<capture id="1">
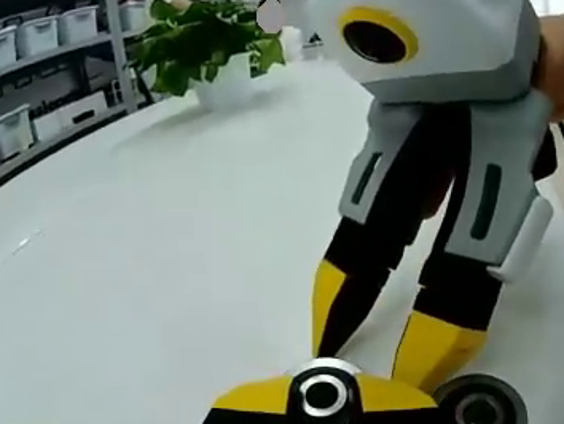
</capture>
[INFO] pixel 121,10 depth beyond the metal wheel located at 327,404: 1.980 m
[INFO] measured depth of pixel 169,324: 0.192 m
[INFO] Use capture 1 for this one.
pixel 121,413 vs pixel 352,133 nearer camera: pixel 121,413
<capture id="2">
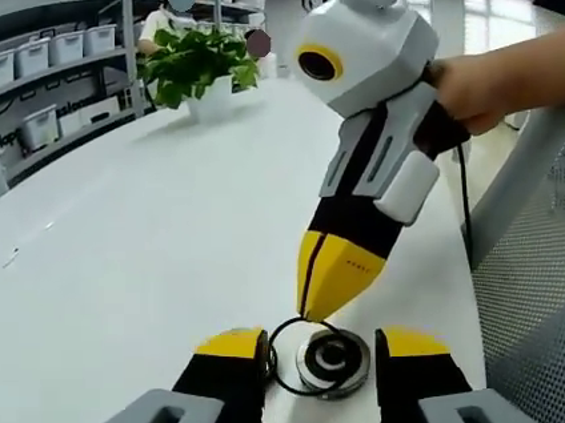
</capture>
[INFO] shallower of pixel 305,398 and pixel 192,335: pixel 305,398
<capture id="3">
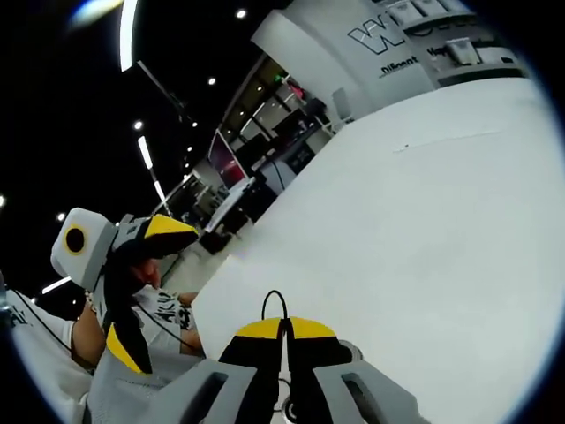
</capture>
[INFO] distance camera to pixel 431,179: 0.221 m
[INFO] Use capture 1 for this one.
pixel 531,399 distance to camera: 0.101 m
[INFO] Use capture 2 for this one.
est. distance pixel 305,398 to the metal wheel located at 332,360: 0.029 m
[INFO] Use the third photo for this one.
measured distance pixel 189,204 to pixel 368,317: 4.122 m
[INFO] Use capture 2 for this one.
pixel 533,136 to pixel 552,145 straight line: 0.024 m
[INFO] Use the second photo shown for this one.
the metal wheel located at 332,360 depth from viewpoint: 0.137 m
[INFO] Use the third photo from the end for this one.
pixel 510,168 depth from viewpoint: 0.092 m
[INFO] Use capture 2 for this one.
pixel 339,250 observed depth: 0.125 m
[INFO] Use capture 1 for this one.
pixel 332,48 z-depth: 0.118 m
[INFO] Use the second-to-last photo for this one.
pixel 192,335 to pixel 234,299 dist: 0.044 m
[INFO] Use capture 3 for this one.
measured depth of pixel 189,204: 3.638 m
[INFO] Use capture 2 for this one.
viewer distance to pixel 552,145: 0.154 m
